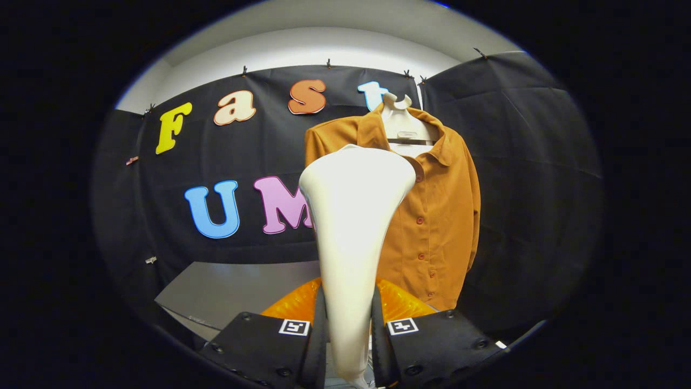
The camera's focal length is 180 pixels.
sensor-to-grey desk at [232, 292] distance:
12.9 in.
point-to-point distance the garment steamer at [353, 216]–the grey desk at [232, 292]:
18.1 in.
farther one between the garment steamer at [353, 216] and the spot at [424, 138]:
The spot at [424, 138].
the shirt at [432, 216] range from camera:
13.9 in.
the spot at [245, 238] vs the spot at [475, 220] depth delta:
14.7 in.
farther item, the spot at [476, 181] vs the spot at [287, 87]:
The spot at [287, 87].
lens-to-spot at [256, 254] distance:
31.3 in.
